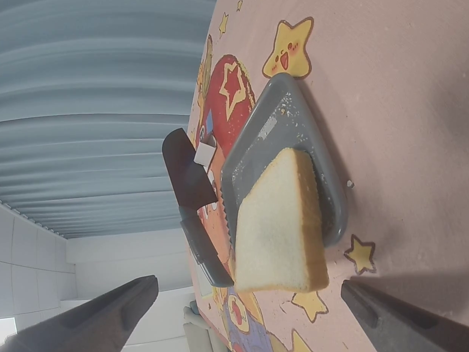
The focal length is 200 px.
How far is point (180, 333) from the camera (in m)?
2.996
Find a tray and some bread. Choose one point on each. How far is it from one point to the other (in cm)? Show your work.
Tray: at (282, 122), depth ≈ 13.1 cm
Bread: at (279, 245), depth ≈ 10.2 cm
Gap in the image plane ≈ 7.6 cm
Depth gap = 13.1 - 10.2 = 2.9 cm
Straight-line distance = sqrt(gap in the image plane^2 + depth gap^2) = sqrt(7.6^2 + 2.9^2) = 8.1 cm
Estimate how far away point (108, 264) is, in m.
3.006
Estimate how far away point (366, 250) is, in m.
0.082
